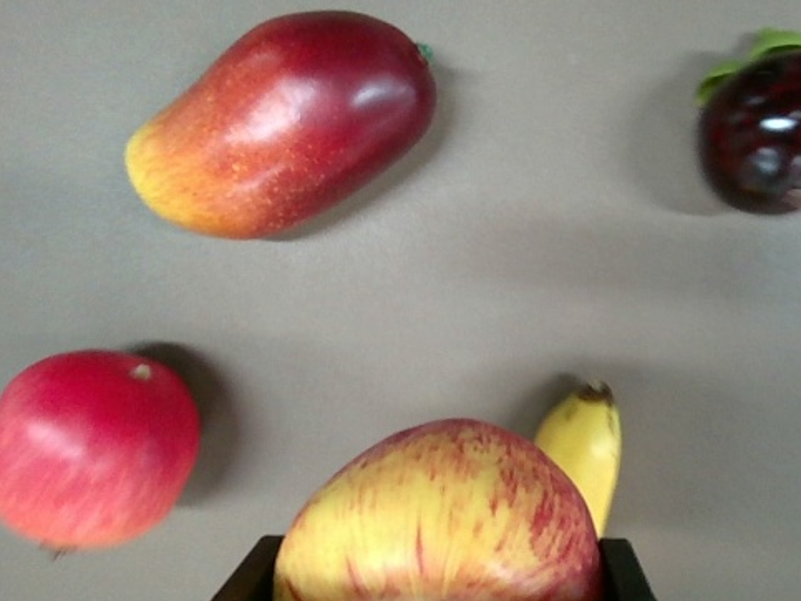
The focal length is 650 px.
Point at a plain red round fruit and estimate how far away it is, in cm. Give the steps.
Location: (90, 444)
Opposite edges: (89, 351), (89, 547)
Apparent size = 547 - 351 = 196 px
Actual size ≈ 7.5 cm
Depth = focal length · actual size / apparent size = 650 · 7.5 / 196 = 24.9 cm
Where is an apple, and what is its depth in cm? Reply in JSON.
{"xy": [436, 576], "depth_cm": 11.4}
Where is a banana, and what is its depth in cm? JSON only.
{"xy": [581, 435], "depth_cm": 25.9}
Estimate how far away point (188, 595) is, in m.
0.317
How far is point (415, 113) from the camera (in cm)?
23.6
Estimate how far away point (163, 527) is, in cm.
31.1
